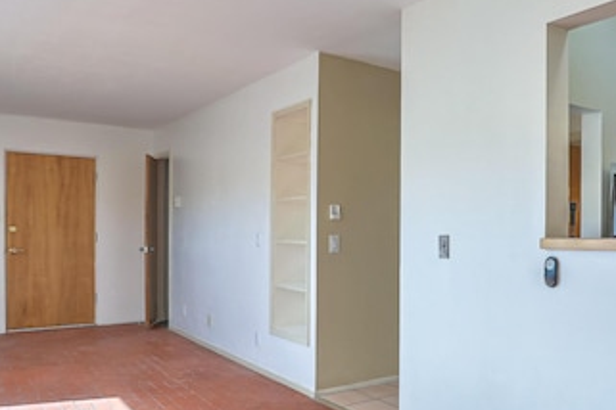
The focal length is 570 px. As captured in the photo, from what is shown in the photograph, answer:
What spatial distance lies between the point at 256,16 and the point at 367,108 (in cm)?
120

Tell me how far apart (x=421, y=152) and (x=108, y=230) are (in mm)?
5445

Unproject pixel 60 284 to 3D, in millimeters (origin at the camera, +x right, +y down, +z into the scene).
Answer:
(-2916, 991, 7396)

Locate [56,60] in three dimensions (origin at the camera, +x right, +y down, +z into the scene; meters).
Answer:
(-1.88, -1.09, 4.83)

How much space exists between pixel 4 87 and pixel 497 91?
15.8 ft

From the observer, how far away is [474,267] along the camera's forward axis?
2814 mm

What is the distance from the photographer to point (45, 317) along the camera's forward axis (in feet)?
23.9

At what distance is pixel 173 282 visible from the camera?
7100mm

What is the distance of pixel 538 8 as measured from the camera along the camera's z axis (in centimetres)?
254

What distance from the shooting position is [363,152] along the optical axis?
4409mm

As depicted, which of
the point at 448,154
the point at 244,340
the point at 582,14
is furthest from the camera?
the point at 244,340

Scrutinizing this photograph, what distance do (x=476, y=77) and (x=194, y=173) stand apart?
4208 millimetres

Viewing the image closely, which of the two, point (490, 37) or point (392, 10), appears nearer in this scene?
point (490, 37)

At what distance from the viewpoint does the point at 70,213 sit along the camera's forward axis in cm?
746

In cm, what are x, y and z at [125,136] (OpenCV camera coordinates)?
(-225, -84, 779)

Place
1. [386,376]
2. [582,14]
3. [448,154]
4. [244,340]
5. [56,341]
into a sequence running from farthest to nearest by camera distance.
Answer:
[56,341], [244,340], [386,376], [448,154], [582,14]

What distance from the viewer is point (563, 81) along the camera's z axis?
2544 mm

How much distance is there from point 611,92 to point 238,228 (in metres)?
3.44

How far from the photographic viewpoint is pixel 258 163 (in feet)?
16.7

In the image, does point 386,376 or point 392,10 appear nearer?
point 392,10

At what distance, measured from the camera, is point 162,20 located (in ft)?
12.4

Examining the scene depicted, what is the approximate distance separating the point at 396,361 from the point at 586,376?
236 centimetres
